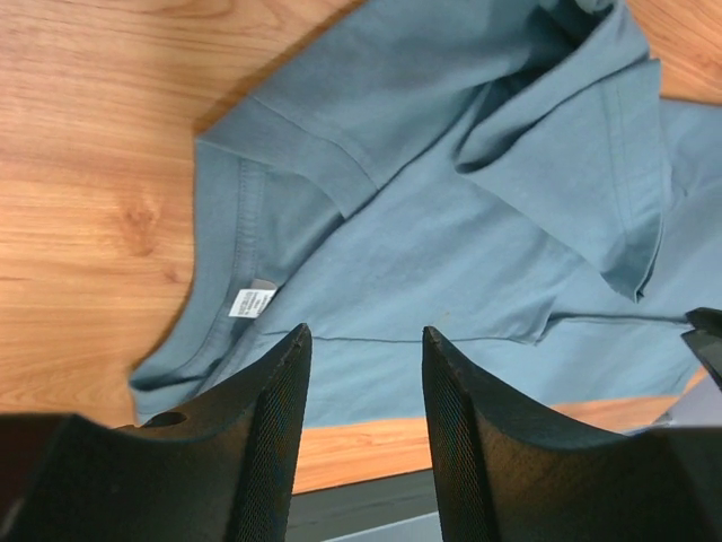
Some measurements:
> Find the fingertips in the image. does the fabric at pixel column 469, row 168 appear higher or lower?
higher
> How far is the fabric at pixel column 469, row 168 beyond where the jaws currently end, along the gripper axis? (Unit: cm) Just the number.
10.5
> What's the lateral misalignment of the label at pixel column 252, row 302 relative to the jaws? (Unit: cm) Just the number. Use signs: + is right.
-6.1
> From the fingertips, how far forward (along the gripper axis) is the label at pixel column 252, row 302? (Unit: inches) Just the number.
2.3
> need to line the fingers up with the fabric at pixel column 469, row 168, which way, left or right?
right
